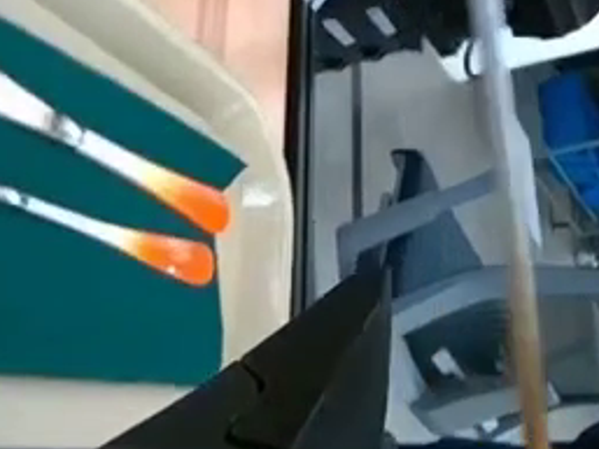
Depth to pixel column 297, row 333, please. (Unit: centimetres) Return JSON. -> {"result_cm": 8.2}
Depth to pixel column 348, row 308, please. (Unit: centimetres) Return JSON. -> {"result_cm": 8.8}
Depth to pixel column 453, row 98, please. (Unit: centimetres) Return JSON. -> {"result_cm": 318.9}
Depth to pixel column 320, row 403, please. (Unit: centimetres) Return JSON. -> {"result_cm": 6.8}
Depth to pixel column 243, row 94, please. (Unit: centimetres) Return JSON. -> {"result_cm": 39.7}
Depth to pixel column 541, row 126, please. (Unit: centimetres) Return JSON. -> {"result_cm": 344.9}
